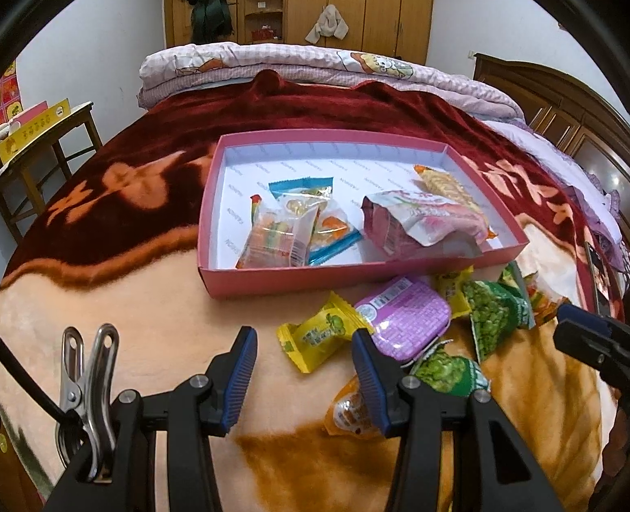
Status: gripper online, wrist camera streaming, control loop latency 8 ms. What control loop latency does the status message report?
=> 8 ms
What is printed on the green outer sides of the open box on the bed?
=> The box's outer sides are pink, not green.
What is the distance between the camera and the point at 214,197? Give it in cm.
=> 18.2
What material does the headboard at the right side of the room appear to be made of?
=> The headboard appears to be made of dark brown wood.
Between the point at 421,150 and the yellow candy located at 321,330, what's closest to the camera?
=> yellow candy located at 321,330
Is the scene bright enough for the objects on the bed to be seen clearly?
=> Yes, it is well lit.
